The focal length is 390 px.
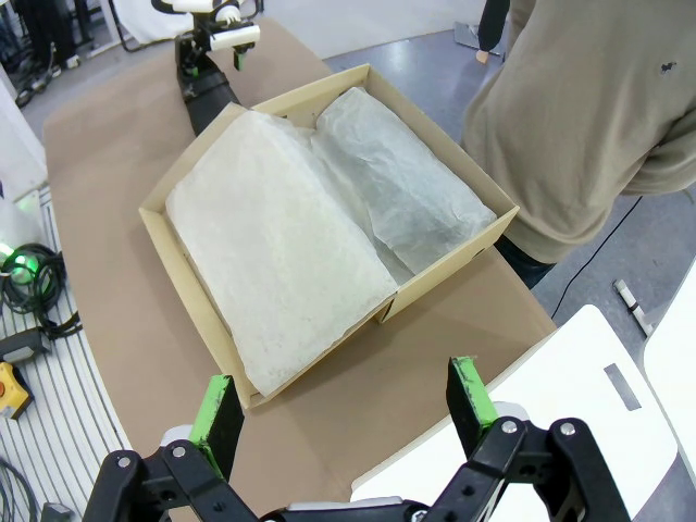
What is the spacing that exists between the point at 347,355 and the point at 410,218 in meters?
0.199

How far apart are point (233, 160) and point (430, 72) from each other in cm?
209.7

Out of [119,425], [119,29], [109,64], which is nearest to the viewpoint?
[119,425]

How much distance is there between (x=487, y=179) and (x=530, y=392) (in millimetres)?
282

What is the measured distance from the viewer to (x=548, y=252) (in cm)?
66.3

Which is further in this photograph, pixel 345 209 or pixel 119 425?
pixel 119 425

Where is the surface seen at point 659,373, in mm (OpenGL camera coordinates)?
(525, -177, -501)

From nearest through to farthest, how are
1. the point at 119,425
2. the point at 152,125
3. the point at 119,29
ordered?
the point at 119,425, the point at 152,125, the point at 119,29

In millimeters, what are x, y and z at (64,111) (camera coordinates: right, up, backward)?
(-625, 347, -658)

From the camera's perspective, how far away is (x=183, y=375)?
18.46 inches

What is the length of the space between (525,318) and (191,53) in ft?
2.273

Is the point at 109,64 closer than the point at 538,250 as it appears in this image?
No

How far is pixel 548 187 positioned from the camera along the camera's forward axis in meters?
0.547

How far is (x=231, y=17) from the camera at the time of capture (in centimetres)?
52.8

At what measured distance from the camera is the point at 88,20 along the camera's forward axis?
1978 mm

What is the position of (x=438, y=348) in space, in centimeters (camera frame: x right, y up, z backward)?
(12.0, -10.6, -51.0)

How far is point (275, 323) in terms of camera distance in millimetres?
461

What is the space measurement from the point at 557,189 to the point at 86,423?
86.3 centimetres

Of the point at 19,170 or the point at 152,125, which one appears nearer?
the point at 152,125

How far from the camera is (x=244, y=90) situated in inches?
27.31

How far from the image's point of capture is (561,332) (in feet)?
1.248

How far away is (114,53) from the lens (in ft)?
6.774

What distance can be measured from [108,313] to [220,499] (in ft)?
1.715
